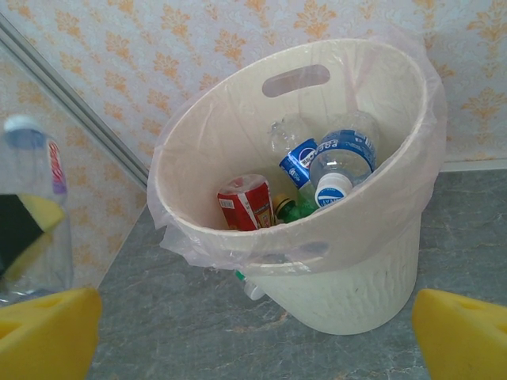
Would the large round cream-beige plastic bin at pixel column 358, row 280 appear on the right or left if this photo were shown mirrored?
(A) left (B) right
A
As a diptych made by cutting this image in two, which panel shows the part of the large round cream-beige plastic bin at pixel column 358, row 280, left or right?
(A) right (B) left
A
